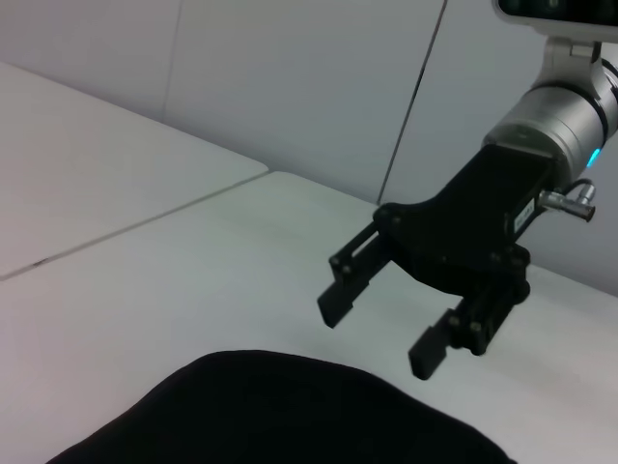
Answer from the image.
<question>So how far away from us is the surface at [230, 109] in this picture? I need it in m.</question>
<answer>0.950 m</answer>
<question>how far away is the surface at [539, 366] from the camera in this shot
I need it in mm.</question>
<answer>554 mm</answer>
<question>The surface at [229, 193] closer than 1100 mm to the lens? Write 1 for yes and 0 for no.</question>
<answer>1</answer>
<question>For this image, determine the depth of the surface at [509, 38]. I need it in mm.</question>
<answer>783 mm</answer>
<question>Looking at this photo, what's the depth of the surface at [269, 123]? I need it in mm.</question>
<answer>934 mm</answer>
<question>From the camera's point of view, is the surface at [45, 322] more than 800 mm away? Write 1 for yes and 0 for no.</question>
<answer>0</answer>
